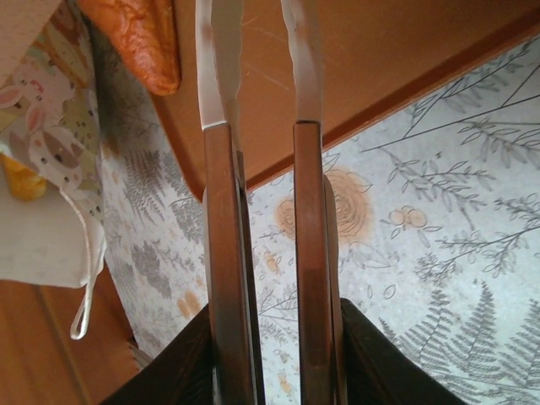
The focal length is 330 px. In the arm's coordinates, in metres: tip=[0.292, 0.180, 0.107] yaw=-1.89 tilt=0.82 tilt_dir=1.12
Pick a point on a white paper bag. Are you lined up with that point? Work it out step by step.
White paper bag: pixel (38, 237)
Going straight down, the gripper lands at: (423, 218)
Offset right in the image: about -0.334 m
Offset up in the image: about -0.084 m
Image right, in the arm's axes = (cos(yaw), sin(yaw)) = (cos(-1.89), sin(-1.89)) = (-0.314, -0.949)
Image up, in the arm's axes = (-sin(yaw), cos(yaw)) = (0.949, -0.314)
Move = offset right * image right + offset up * image up = -0.334 * (-0.314, -0.949) + (-0.084) * (0.949, -0.314) = (0.025, 0.343) m
Target = tip + move = (0.292, 0.180) + (0.025, 0.343) = (0.317, 0.523) m
Distance to move = sqrt(0.025^2 + 0.343^2) = 0.344 m
Lined up (within 0.02 m)? 0.344 >= 0.02, so no
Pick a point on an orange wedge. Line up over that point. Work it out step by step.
Orange wedge: pixel (139, 43)
Going straight down, the gripper lands at: (423, 218)
Offset right in the image: about -0.198 m
Offset up in the image: about 0.089 m
Image right, in the arm's axes = (cos(yaw), sin(yaw)) = (cos(-1.89), sin(-1.89)) = (-0.314, -0.949)
Image up, in the arm's axes = (-sin(yaw), cos(yaw)) = (0.949, -0.314)
Move = offset right * image right + offset up * image up = -0.198 * (-0.314, -0.949) + 0.089 * (0.949, -0.314) = (0.147, 0.160) m
Target = tip + move = (0.292, 0.180) + (0.147, 0.160) = (0.439, 0.340) m
Distance to move = sqrt(0.147^2 + 0.160^2) = 0.217 m
Lined up before moving (within 0.02 m)? 0.217 >= 0.02, so no
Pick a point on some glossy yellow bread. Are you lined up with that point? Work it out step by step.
Glossy yellow bread: pixel (18, 179)
Going straight down, the gripper lands at: (423, 218)
Offset right in the image: about -0.370 m
Offset up in the image: about -0.028 m (measured parallel to the ground, though from here the point appears above the landing spot)
Image right, in the arm's axes = (cos(yaw), sin(yaw)) = (cos(-1.89), sin(-1.89)) = (-0.314, -0.949)
Image up, in the arm's axes = (-sin(yaw), cos(yaw)) = (0.949, -0.314)
Move = offset right * image right + offset up * image up = -0.370 * (-0.314, -0.949) + (-0.028) * (0.949, -0.314) = (0.090, 0.360) m
Target = tip + move = (0.292, 0.180) + (0.090, 0.360) = (0.382, 0.540) m
Distance to move = sqrt(0.090^2 + 0.360^2) = 0.371 m
Lined up (within 0.02 m)? 0.371 >= 0.02, so no
